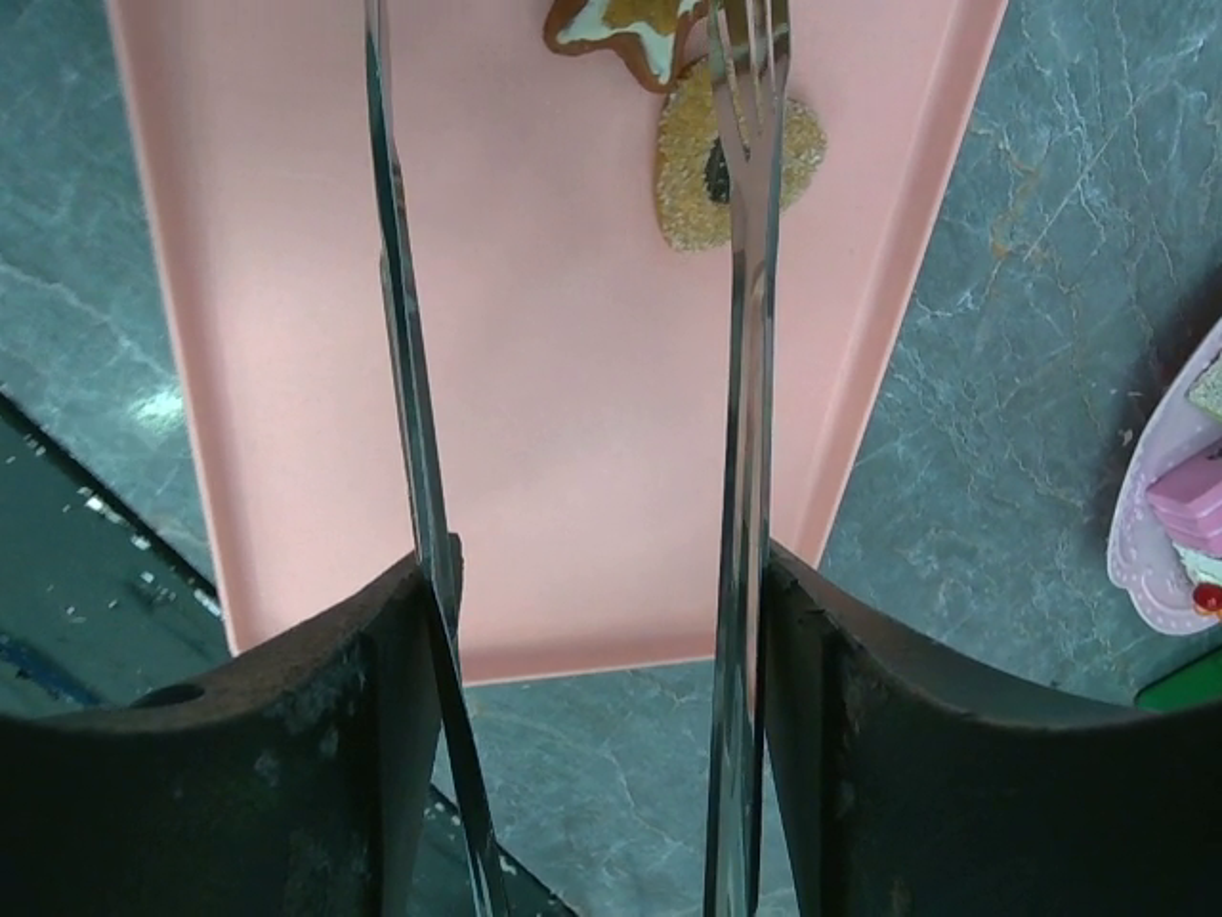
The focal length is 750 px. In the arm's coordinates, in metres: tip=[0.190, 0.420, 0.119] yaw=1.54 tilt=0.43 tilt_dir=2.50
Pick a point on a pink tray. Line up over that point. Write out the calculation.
Pink tray: pixel (579, 344)
Spot straight below the gripper: (512, 355)
Offset right in the picture ≈ 0.022 m
Offset up in the picture ≈ 0.002 m
Picture right, in the arm's axes = (cos(yaw), sin(yaw)) = (cos(1.54), sin(1.54)) = (0.031, 1.000)
Picture up, in the arm's axes = (-sin(yaw), cos(yaw)) = (-1.000, 0.031)
Move = offset right × picture right + offset up × picture up = 0.022 × (0.031, 1.000) + 0.002 × (-1.000, 0.031) = (-0.001, 0.022) m
Goal = tip + move = (0.190, 0.420) + (-0.001, 0.022) = (0.189, 0.442) m
Length of the move = √((-0.001)² + 0.022²) = 0.022 m
Lined up before moving (within 0.02 m)? 0.022 ≥ 0.02, so no
